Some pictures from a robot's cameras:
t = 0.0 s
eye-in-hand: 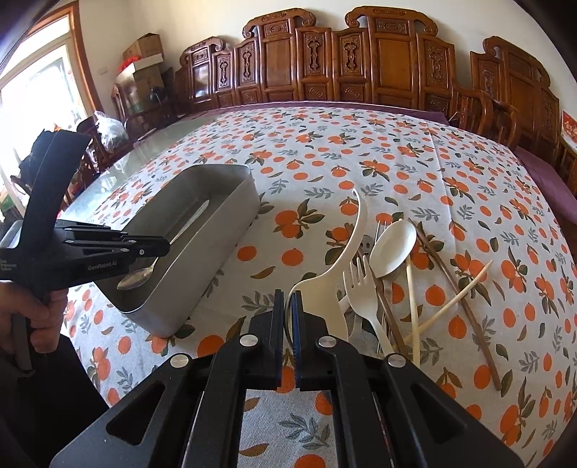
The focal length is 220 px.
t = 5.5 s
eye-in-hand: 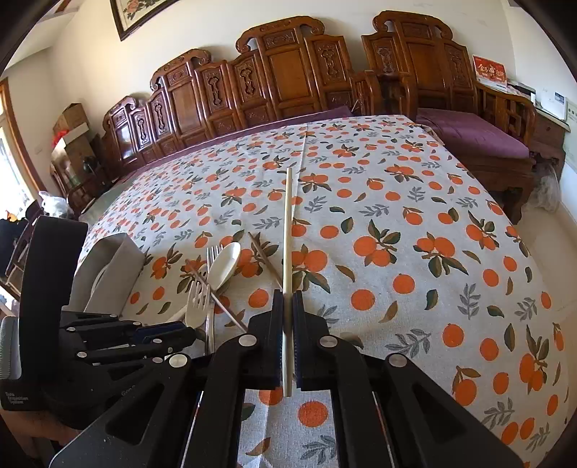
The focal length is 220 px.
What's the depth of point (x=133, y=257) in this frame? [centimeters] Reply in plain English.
27.4 cm from the camera.
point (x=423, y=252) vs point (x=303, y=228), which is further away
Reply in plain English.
It would be point (x=303, y=228).
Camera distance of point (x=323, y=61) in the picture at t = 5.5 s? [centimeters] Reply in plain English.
I'd estimate 89.7 cm.
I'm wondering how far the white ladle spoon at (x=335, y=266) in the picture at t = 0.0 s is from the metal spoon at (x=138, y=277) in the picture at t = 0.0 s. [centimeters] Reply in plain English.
They're about 19.3 cm apart.
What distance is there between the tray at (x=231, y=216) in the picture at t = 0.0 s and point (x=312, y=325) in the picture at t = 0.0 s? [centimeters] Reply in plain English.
roughly 15.7 cm
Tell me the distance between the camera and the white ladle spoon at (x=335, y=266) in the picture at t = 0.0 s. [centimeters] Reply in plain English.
Depth: 15.0 cm.
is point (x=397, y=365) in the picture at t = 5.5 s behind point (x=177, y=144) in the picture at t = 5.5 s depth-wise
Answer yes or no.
No.
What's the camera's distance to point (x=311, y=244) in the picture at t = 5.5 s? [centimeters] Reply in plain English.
Estimated at 24.1 cm.
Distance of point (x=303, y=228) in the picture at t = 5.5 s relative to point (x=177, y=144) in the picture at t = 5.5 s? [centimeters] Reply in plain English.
Approximately 147.7 cm.
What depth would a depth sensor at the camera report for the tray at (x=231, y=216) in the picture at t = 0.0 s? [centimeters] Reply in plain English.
Around 21.9 cm.
